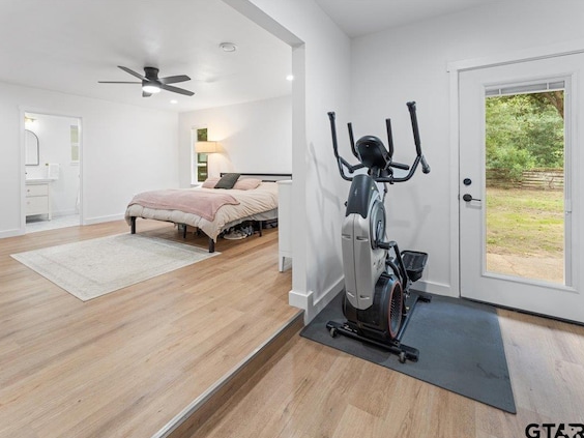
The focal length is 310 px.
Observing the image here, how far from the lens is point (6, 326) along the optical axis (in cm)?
205

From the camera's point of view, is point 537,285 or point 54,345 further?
point 537,285

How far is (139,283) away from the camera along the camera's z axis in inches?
113

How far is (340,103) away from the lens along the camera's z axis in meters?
2.78

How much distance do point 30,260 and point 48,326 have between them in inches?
82.3

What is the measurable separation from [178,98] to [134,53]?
2.38m

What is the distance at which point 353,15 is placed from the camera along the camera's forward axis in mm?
2533

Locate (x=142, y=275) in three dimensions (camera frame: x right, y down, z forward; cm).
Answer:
(-153, 58, 306)

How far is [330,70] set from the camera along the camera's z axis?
2.60 metres

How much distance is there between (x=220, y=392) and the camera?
4.99 feet

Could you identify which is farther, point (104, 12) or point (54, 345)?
point (104, 12)

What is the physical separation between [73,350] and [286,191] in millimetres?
2124

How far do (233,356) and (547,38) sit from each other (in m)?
3.07

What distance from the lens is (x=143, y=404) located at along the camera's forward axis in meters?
1.40

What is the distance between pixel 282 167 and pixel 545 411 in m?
5.20

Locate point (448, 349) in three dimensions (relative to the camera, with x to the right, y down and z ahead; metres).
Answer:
(0.99, 0.83, 1.98)

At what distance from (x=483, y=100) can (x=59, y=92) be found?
6.40 meters

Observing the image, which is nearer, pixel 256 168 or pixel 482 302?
pixel 482 302

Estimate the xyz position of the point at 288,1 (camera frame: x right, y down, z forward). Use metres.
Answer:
(-0.03, -1.43, 2.02)

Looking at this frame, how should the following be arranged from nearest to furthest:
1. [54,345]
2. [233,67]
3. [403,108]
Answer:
[54,345] < [403,108] < [233,67]

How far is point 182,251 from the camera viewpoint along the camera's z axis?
3982mm

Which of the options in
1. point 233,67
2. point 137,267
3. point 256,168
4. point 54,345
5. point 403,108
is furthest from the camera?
point 256,168

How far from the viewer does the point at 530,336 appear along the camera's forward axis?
84.6 inches
